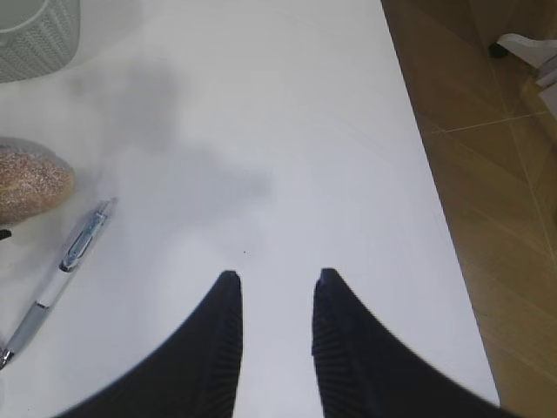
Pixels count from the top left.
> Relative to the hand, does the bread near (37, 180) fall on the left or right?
Left
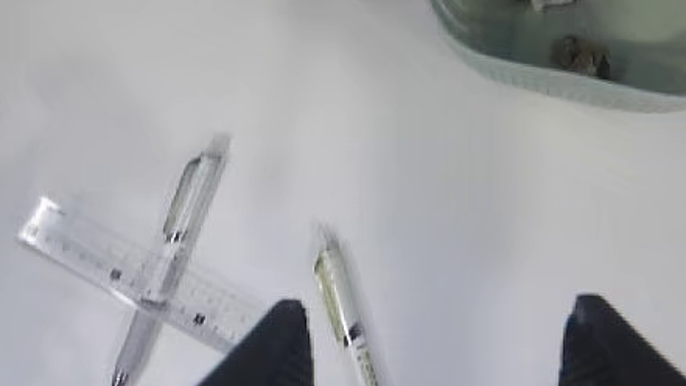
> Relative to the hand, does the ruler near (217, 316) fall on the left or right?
Left
